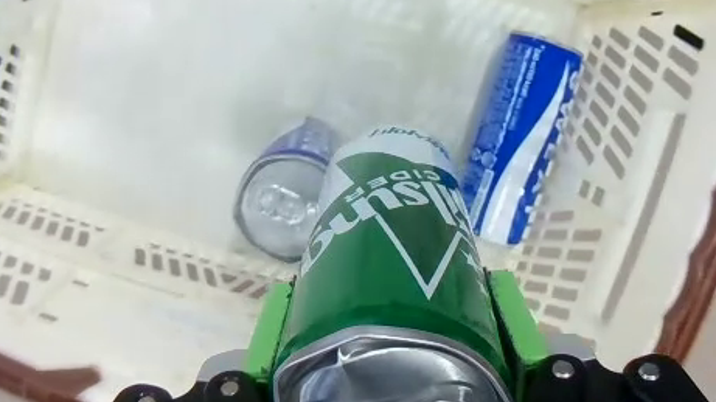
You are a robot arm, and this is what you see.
I'm wondering how far the held green can located at <389, 273> is from the blue-and-white can located at <522, 140>. Measure in meters. 0.236
Does the blue-and-white can located at <522, 140> surpass 0.1 m in width? nope
Which is nearer to the camera, would you say: the held green can located at <389, 273> or the blue-and-white can located at <522, 140>? held green can
Can u tell how long the blue-and-white can located at <522, 140> is
Measure in meters. 0.126
